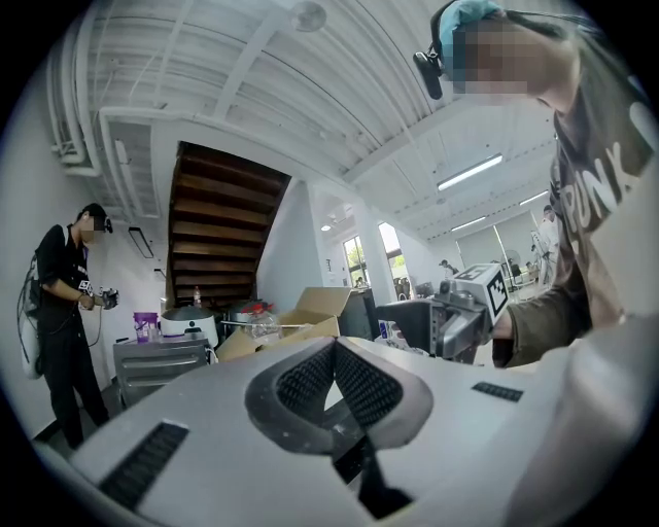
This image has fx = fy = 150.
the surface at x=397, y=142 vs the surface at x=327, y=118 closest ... The surface at x=327, y=118
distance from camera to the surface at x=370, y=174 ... 1.9 m
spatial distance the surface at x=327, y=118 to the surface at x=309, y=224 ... 1.1 m
